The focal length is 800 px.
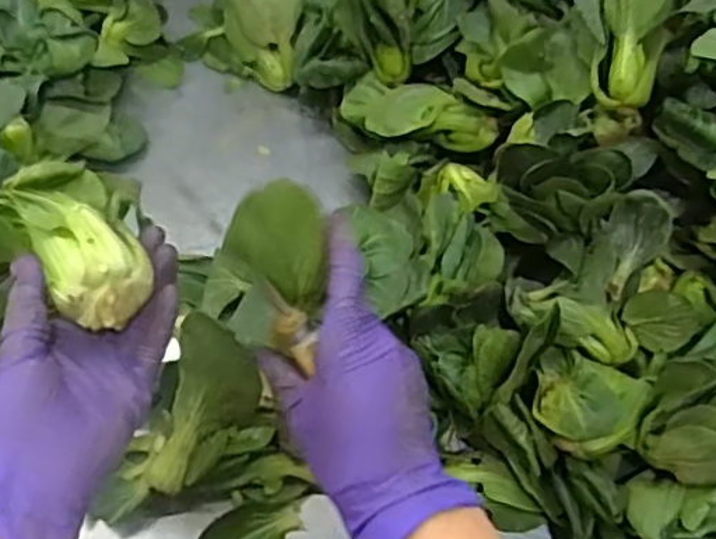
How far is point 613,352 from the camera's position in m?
0.582

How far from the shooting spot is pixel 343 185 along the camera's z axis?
76.4 centimetres

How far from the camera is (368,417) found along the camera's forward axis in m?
0.407

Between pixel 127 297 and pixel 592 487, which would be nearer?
pixel 127 297

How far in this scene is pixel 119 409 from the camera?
433 millimetres

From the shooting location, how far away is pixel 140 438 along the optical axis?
62.8cm

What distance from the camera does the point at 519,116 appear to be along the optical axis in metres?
0.640

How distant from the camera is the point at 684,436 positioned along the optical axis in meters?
0.514

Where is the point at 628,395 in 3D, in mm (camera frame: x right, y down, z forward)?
(192, 89, 561)

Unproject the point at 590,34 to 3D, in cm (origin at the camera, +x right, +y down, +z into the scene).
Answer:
(17.2, -17.4, 57.9)

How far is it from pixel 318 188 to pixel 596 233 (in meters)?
0.282

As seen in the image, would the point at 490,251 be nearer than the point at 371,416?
No

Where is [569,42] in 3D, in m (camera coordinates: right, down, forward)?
(0.164, -0.176, 0.607)

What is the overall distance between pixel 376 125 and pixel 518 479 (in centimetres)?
30.9

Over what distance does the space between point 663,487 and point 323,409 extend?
272 millimetres

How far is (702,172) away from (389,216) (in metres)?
0.252

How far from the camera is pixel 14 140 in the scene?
2.227 feet

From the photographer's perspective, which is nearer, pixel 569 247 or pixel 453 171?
pixel 569 247

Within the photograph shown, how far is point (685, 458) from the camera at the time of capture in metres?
0.516

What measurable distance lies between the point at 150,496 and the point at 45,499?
22.7 cm

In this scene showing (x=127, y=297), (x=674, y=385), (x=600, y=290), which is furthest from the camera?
(x=600, y=290)

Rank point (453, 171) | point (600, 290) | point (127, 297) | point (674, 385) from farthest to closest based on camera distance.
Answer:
point (453, 171) → point (600, 290) → point (674, 385) → point (127, 297)

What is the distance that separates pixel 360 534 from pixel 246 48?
0.535 m
